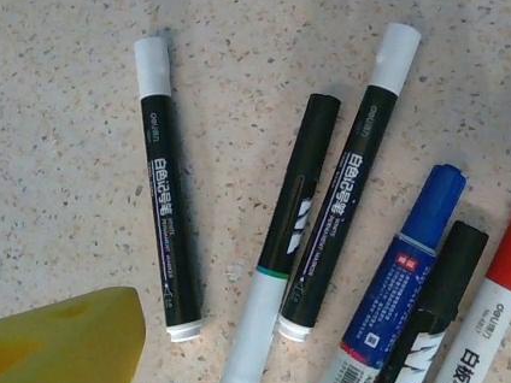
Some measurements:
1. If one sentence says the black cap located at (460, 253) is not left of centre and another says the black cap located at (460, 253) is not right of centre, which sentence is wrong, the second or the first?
the second
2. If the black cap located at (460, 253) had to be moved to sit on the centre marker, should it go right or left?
left
